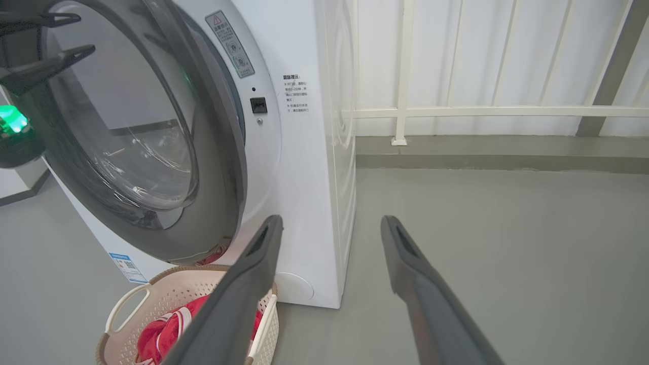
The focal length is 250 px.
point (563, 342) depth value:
18.7 in
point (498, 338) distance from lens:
19.7 in
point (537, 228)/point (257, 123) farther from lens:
point (537, 228)
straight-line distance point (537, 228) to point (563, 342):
15.6 in
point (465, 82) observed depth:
45.1 in
